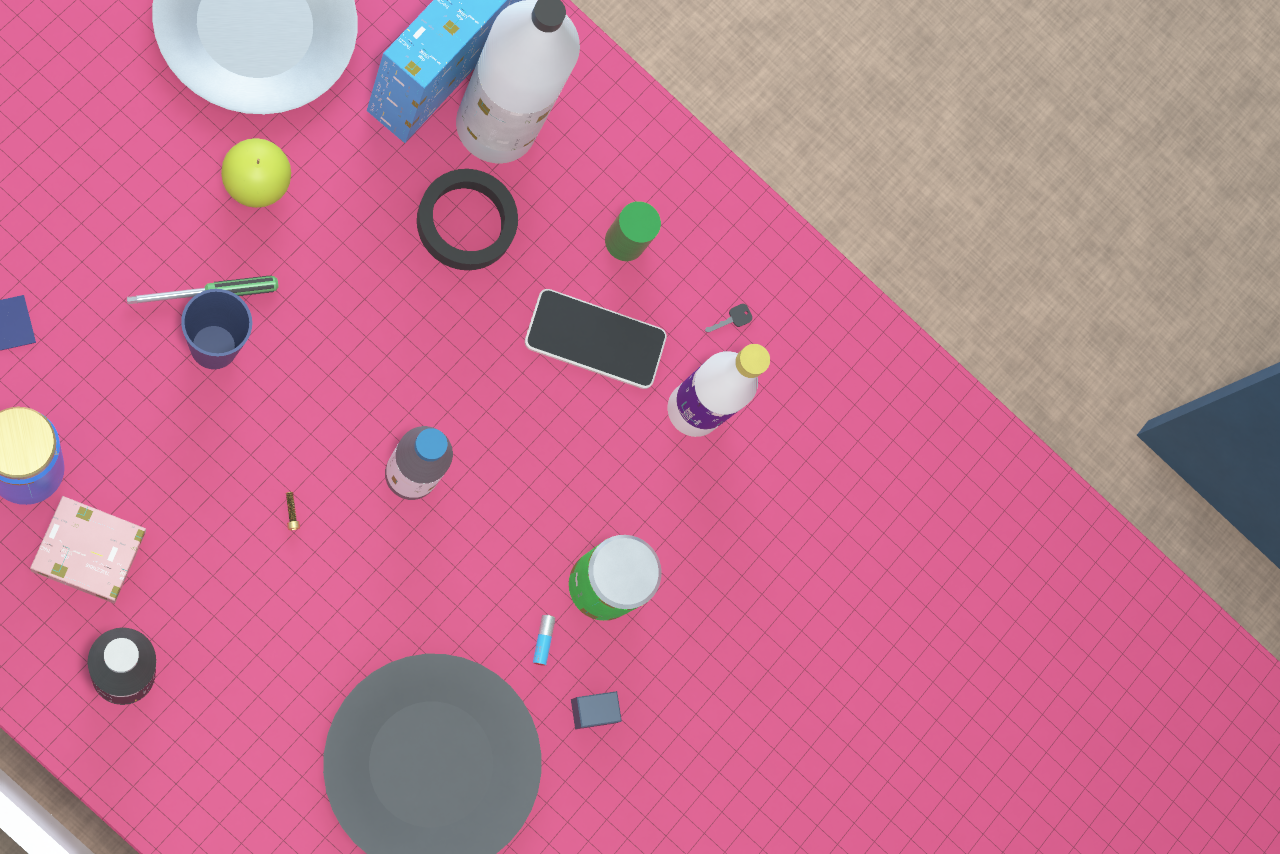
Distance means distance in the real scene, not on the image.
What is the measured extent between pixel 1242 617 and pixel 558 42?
5.375 feet

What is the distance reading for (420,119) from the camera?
2177 millimetres

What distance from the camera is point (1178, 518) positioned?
10.253 ft

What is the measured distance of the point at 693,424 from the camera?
2.168m

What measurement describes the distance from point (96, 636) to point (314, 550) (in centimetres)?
22.7

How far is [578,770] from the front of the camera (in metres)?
2.115

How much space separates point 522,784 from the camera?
2.083 metres

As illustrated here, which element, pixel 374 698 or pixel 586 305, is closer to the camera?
pixel 374 698

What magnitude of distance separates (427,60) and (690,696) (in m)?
0.699

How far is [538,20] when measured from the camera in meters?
1.934

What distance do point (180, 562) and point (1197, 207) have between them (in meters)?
1.830

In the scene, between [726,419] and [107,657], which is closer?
[107,657]

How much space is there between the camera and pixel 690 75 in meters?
3.090

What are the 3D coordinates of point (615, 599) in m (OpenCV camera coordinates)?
(-0.024, 0.169, 2.046)

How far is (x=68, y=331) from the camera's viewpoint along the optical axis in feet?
6.849

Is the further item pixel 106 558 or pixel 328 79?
pixel 328 79

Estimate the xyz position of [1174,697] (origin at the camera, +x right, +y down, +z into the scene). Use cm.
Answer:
(58.4, 29.6, 227.9)
